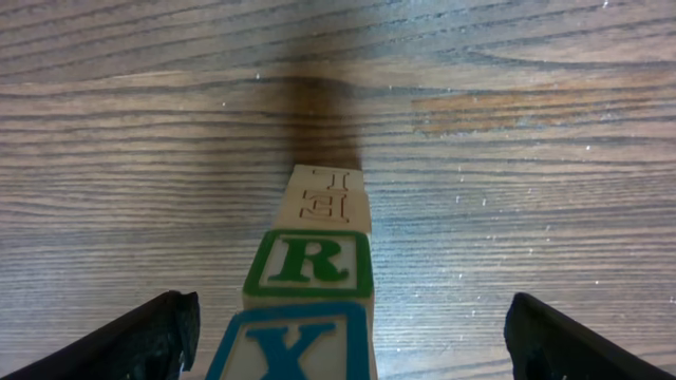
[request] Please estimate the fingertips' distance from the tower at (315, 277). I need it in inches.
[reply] 0.8 in.
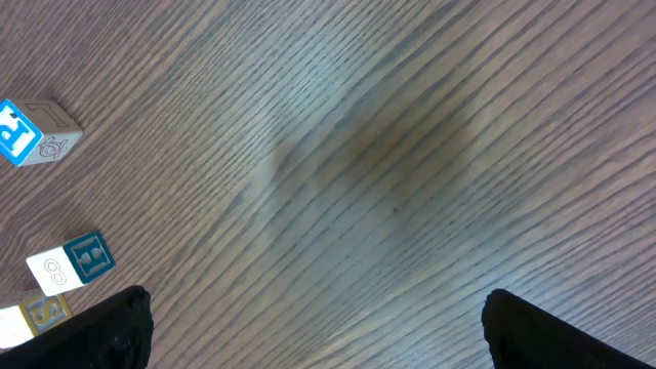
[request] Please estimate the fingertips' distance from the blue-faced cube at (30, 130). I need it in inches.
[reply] 8.7 in.
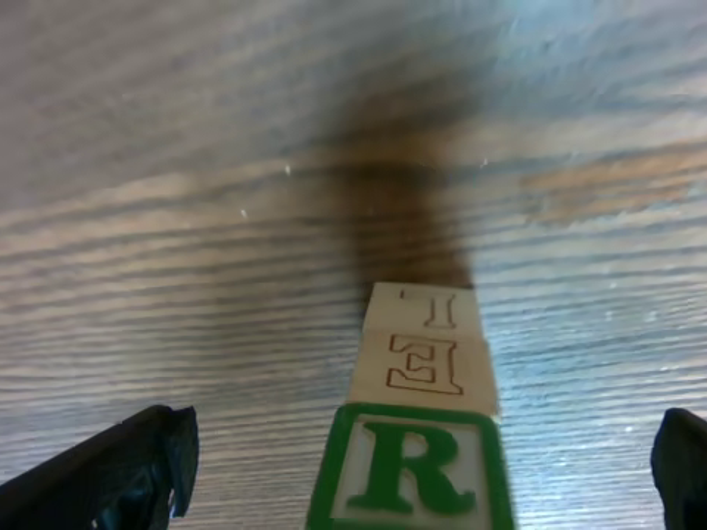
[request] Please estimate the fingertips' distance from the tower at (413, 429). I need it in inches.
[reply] 0.5 in.
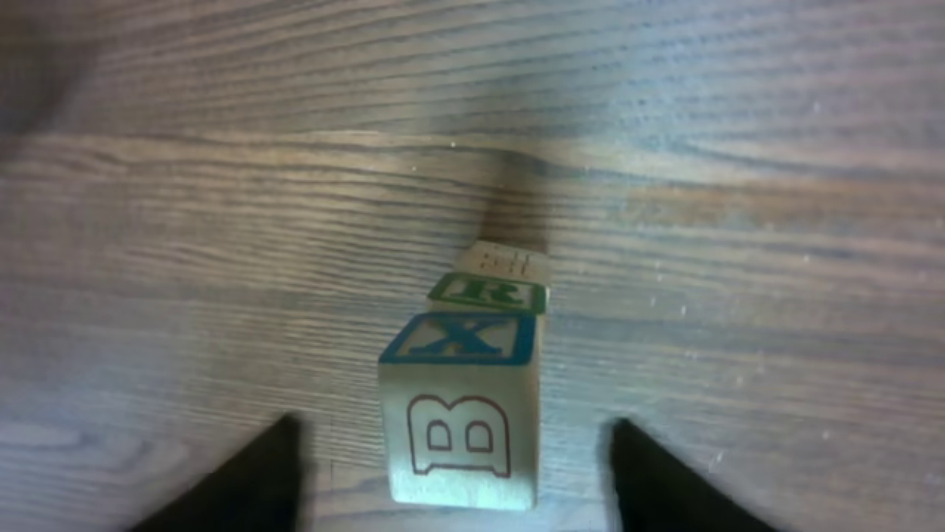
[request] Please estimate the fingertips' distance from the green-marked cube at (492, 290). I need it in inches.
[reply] 1.8 in.
